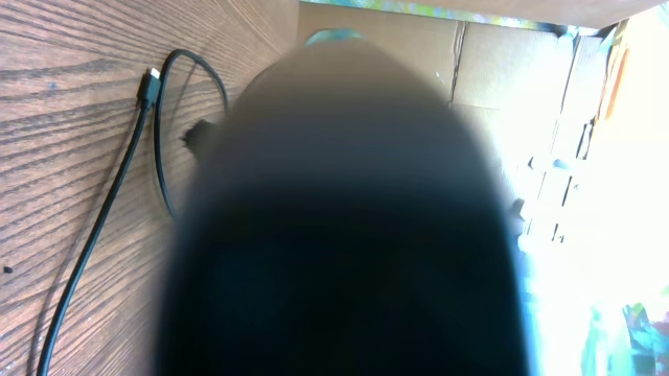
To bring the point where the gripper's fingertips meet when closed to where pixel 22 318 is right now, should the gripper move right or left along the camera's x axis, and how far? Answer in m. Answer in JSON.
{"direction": "left", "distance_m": 0.155}

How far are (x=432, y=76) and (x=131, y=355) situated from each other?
2.939ft

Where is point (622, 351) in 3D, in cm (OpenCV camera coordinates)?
(94.2, 53.4, 110.2)

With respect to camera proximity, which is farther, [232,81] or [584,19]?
[584,19]

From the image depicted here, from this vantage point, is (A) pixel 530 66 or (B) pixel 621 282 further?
(B) pixel 621 282

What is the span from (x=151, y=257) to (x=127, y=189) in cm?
7.1

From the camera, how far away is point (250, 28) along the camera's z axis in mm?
491

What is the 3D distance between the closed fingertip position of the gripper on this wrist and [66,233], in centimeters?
17.8

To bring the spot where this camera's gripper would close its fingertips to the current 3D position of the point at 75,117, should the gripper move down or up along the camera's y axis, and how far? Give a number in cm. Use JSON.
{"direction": "up", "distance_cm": 7.4}

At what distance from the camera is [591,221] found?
39.13 inches

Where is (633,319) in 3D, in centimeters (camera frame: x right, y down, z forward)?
(95.2, 41.6, 107.2)

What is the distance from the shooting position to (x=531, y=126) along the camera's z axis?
938 mm

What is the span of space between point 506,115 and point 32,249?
1.02m

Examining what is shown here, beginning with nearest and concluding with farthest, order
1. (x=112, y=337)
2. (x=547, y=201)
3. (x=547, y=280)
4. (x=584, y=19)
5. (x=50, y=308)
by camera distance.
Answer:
1. (x=50, y=308)
2. (x=112, y=337)
3. (x=584, y=19)
4. (x=547, y=201)
5. (x=547, y=280)

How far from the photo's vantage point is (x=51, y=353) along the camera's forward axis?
0.18 meters

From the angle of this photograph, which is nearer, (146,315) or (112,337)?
(112,337)

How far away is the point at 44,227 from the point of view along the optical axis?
6.90 inches

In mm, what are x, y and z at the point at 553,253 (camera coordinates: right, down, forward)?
(667, 197, 1028)

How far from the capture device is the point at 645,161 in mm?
938

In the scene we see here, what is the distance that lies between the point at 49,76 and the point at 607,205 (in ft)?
4.07

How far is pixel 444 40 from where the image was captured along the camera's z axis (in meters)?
0.90

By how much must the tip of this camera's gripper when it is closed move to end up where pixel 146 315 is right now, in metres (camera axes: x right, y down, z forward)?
(-0.160, 0.075, 0.192)

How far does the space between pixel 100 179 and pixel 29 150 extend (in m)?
0.05

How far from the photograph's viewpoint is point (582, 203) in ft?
3.22

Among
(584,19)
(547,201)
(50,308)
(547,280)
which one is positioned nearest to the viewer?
(50,308)

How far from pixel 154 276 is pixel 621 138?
115.9 cm

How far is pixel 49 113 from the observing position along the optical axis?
171 mm
